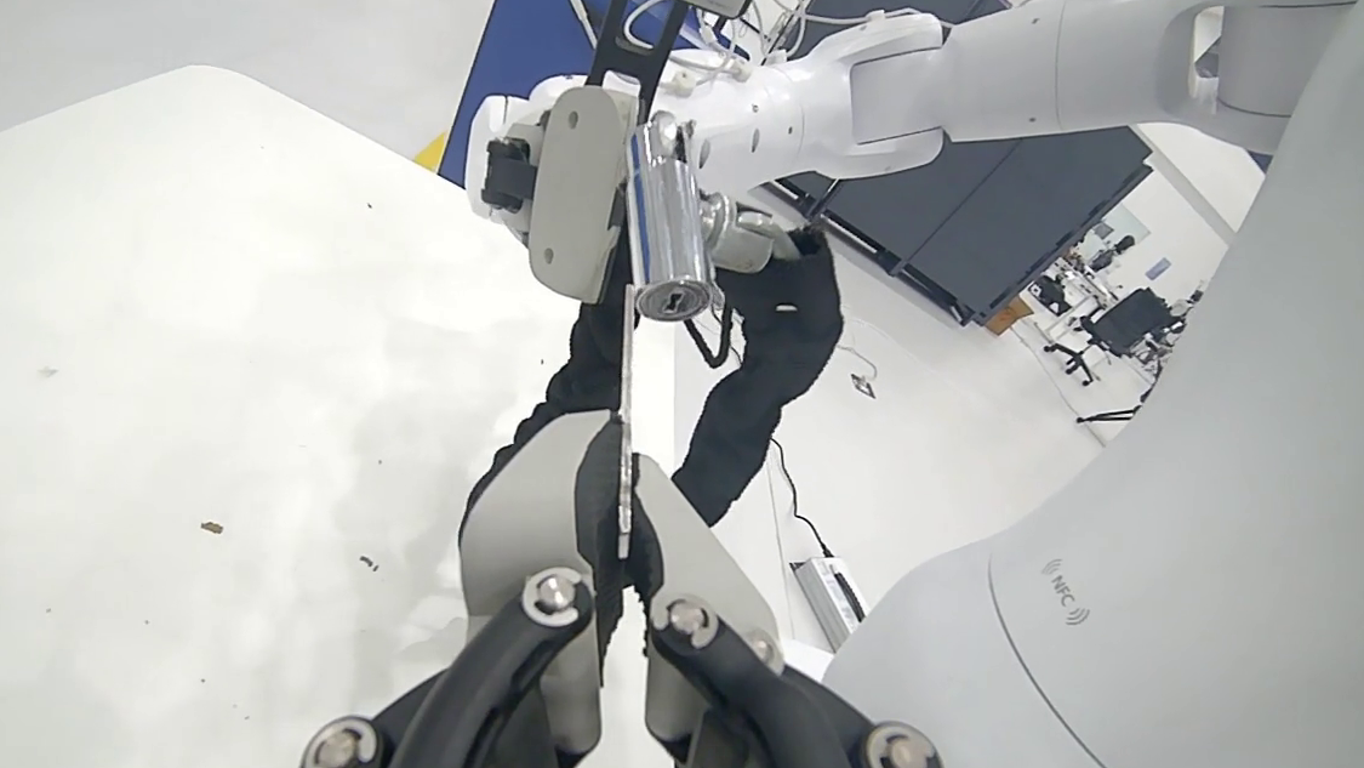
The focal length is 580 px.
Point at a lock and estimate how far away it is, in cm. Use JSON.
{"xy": [666, 215], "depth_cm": 13.4}
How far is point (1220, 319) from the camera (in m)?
0.257
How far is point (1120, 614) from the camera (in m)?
0.272
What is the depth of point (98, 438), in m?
0.302
